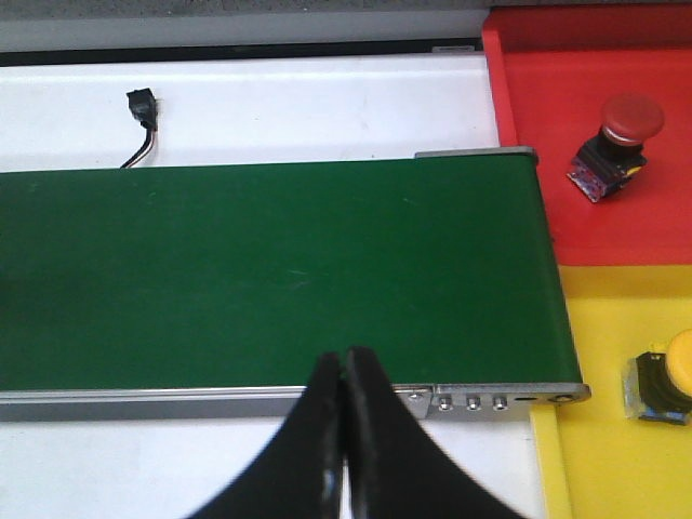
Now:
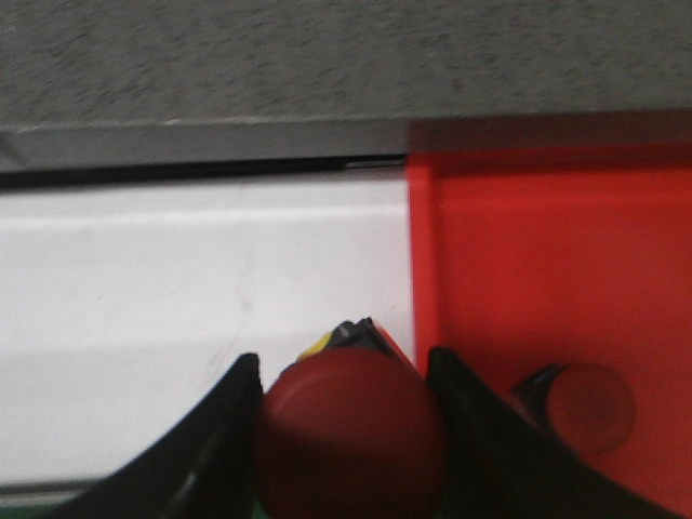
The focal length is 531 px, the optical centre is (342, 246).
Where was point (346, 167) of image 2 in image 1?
[433, 49]
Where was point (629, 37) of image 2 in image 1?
out of view
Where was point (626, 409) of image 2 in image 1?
[655, 114]
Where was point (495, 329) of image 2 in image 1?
[553, 137]
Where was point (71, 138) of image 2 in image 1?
out of view
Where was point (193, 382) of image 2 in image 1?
hidden
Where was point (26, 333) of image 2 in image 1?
[202, 139]
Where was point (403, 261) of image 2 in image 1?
[480, 101]
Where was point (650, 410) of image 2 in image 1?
[675, 183]
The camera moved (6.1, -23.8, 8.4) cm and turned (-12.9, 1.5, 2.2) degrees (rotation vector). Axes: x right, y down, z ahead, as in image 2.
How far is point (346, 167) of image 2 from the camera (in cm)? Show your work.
Match in image 1: (433, 49)
Lens distortion: small
Without the rotation = (433, 49) rotated by (12.9, -1.5, -2.2) degrees = (418, -105)
Disparity in y = -105 - 167 = -272 px
Pixels from centre = -105 - 246 = -351 px
Depth = (focal length · move down - pixels from centre · move ahead) / disparity = (531 · (-23.8) - (-351) · 8.4) / (-272) = (-12637.8 - (-2948.4)) / (-272) = -9689.4 / (-272) = 35.6 cm
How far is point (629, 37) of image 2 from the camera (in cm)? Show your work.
Match in image 1: out of view, so can't triangulate
Depth ≈ 27.2 cm
